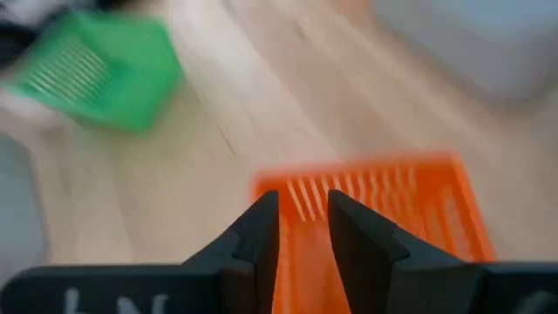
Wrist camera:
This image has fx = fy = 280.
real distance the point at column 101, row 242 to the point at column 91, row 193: 55 millimetres
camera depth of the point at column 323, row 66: 268 millimetres
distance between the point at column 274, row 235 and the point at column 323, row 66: 214 millimetres
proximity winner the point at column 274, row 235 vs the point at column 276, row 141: the point at column 274, row 235
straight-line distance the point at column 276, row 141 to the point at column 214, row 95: 92 millimetres
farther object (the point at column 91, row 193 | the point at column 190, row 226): the point at column 91, row 193
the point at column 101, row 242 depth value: 235 millimetres
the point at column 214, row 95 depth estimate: 285 millimetres
